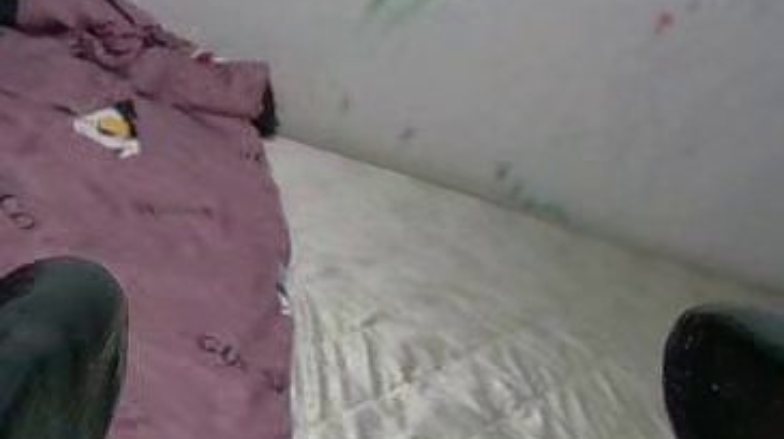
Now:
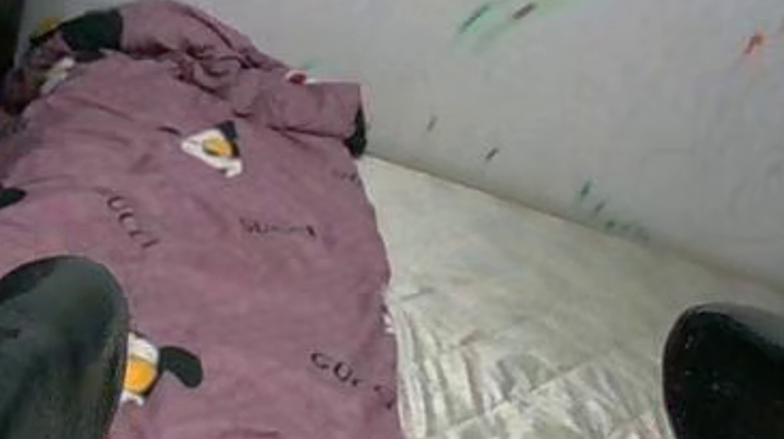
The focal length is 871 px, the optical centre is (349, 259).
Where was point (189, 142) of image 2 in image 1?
[83, 122]
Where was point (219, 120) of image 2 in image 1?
[117, 100]
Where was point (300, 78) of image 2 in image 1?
[207, 57]
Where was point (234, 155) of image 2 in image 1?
[131, 135]
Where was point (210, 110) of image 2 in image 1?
[109, 89]
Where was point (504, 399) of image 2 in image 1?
[404, 380]
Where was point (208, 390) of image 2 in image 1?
hidden
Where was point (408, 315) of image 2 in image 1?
[309, 297]
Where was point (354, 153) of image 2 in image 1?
[263, 133]
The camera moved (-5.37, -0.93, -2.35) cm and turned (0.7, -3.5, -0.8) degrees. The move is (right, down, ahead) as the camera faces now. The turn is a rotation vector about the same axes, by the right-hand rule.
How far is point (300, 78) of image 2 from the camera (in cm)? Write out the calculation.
Same point in image 1: (207, 57)
Lens distortion: small
With the camera's turn undone = (207, 57) rotated by (-0.7, 3.5, 0.8) degrees = (264, 68)
Parallax in x = 264 - 300 = -36 px
Pixels from centre = 264 - 349 = -85 px
Depth = (focal length * move right - pixels from centre * move ahead) / parallax = (871 * (-5.37) - (-85) * (-2.35)) / (-36) = (-4677.27 - 199.75) / (-36) = -4877.02 / (-36) = 135.5 cm
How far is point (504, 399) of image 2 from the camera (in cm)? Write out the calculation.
Same point in image 1: (404, 380)
Lens distortion: small
With the camera's turn undone = (404, 380) rotated by (-0.7, 3.5, 0.8) degrees = (456, 393)
Parallax in x = 456 - 504 = -48 px
Pixels from centre = 456 - 349 = 107 px
Depth = (focal length * move right - pixels from centre * move ahead) / parallax = (871 * (-5.37) - 107 * (-2.35)) / (-48) = (-4677.27 - (-251.45)) / (-48) = -4425.82 / (-48) = 92.2 cm
